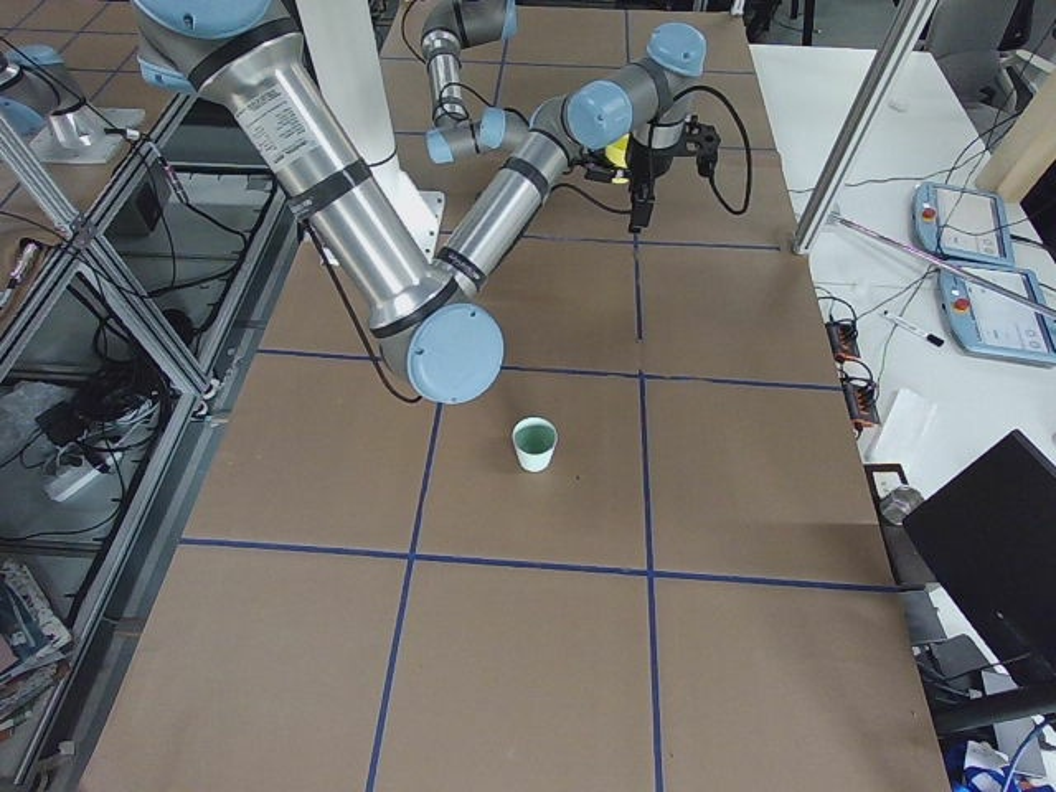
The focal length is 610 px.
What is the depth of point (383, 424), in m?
1.169
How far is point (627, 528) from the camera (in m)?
1.054
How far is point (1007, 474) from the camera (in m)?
0.776
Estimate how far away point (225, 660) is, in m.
0.931
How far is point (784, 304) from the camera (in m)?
1.351
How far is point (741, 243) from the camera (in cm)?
146.9
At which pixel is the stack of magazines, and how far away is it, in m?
(35, 641), 1.522 m
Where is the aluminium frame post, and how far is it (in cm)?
(906, 28), 101.6 cm
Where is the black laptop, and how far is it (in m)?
(990, 530), 0.823 m
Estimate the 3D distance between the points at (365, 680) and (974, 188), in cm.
199.6
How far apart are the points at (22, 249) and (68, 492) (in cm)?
79.9
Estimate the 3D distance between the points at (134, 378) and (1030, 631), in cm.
234.3
